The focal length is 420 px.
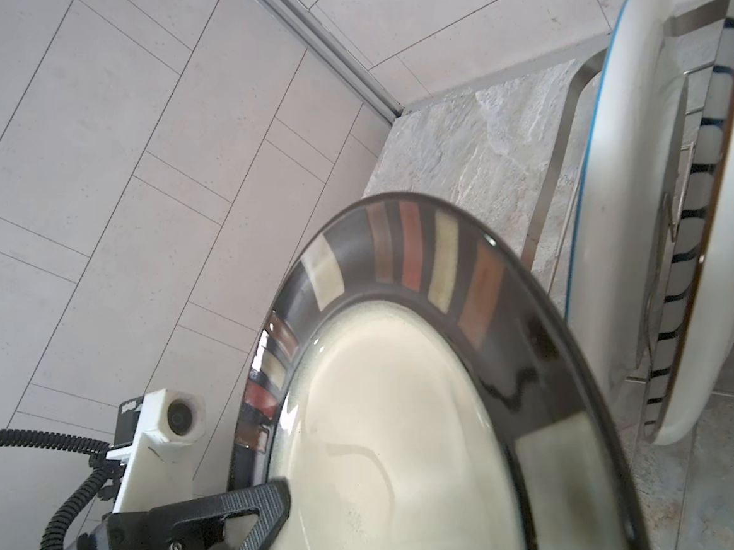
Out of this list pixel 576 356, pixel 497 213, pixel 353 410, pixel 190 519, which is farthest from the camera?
pixel 497 213

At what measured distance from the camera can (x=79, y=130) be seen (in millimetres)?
607

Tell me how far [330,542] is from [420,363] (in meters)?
0.093

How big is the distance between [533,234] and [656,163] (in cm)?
26.9

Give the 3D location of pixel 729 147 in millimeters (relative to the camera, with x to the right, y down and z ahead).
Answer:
(103, -33, 117)

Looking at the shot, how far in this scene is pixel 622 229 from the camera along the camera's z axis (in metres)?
0.144

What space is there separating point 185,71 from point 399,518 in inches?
26.80

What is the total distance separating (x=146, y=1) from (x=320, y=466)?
668mm

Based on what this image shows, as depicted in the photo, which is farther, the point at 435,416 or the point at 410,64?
the point at 410,64

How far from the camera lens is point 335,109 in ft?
2.558

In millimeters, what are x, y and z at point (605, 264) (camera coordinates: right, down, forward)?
(84, -3, 145)

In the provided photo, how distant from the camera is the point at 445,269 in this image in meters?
0.122

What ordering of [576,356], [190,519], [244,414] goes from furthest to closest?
1. [244,414]
2. [190,519]
3. [576,356]

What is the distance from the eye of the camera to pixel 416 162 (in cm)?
65.7

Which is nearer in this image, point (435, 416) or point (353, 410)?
point (435, 416)

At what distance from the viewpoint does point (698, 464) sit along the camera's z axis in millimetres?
235

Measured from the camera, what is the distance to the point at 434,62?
666 mm

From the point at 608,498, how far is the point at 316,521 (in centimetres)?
15.3

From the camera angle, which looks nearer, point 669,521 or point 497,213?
point 669,521

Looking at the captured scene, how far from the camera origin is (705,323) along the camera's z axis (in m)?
0.124

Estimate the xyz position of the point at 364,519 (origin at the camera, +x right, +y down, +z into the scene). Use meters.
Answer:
(-0.001, 0.090, 0.158)

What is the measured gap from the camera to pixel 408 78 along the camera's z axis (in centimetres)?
73.4

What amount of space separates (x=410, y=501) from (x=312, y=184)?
67.6cm
